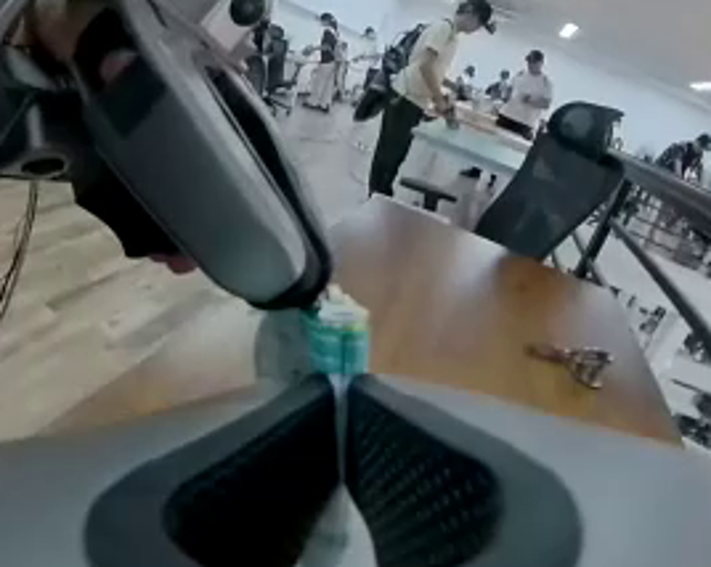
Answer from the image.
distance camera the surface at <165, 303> 1.47 metres
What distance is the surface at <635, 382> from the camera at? 0.57 metres
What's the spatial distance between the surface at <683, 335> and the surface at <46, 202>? 5.91 metres
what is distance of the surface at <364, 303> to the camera 0.54 metres
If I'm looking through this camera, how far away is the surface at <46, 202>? 1.65 metres
